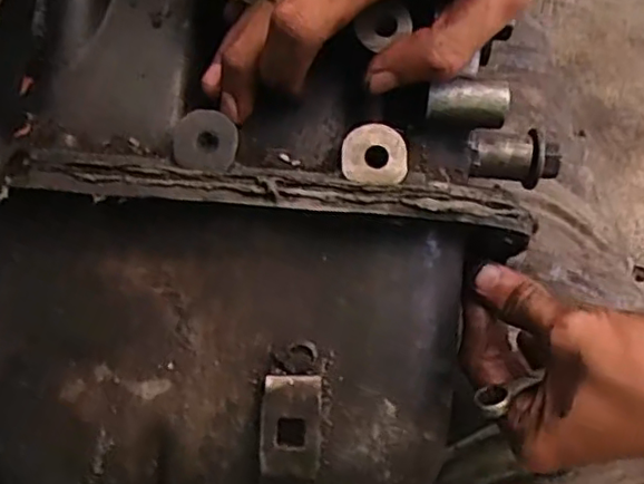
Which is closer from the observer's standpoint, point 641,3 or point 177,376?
point 177,376

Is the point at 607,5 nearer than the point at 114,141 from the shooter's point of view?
No

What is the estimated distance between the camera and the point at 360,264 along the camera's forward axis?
26.1 centimetres

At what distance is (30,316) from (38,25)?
115 millimetres

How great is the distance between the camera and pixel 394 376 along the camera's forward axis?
0.259 meters

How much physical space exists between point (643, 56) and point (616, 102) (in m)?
0.201

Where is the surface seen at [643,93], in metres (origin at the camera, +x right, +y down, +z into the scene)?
(0.688, -0.318, 1.455)

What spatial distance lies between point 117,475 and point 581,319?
0.613 feet

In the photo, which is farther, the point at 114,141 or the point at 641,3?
the point at 641,3

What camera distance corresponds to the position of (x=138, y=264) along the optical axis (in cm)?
26.0

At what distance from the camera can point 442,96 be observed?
252 mm

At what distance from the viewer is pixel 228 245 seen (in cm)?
26.0

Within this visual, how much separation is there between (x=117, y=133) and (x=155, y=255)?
0.048 meters

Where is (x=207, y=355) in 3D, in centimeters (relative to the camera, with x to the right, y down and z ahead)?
(-4.3, 4.3, 25.7)

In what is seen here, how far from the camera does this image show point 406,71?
0.241 meters

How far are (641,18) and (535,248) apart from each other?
1430 millimetres

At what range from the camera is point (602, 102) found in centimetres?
143.1

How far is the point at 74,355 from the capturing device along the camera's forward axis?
256mm

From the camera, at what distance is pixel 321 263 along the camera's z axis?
0.851 feet

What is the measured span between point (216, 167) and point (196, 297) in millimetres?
52

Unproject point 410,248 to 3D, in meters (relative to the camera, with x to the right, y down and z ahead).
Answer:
(0.034, 0.002, 0.264)
